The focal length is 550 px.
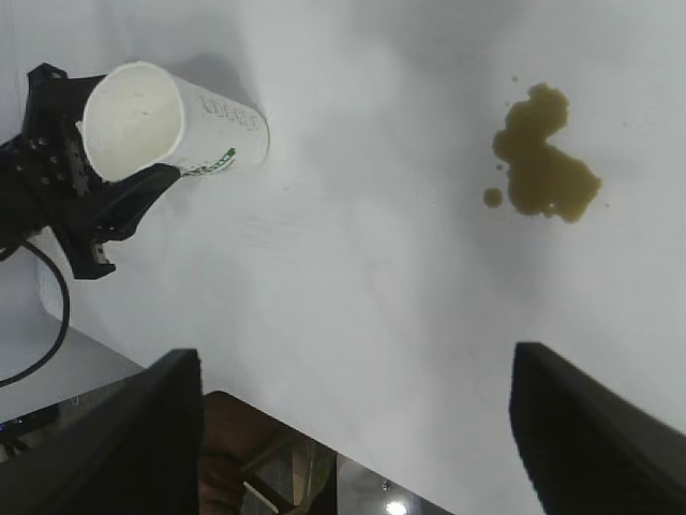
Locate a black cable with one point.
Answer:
[65,303]

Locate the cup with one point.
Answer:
(176, 129)

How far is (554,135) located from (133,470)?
0.885 ft

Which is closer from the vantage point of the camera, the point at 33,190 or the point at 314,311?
the point at 33,190

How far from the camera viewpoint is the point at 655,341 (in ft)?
0.92

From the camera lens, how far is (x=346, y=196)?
38.7cm

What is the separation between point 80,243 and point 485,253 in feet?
0.79

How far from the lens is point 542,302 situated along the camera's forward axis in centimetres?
31.3

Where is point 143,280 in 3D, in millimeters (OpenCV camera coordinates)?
(-207, 35, 560)

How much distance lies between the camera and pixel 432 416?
0.37 metres

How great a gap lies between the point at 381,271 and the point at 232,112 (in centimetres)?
14.5

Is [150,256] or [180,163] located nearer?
[180,163]

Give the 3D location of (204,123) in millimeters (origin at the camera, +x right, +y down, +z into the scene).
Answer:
(-84, -72, 323)

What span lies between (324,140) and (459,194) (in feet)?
0.36

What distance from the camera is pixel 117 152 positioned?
336 millimetres

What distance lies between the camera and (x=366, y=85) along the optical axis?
1.189 feet

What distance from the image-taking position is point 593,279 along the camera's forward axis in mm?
295

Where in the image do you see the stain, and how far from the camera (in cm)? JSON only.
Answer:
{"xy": [540, 160], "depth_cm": 30.1}

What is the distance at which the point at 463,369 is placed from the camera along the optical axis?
35.0cm

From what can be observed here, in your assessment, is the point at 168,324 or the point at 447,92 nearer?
the point at 447,92
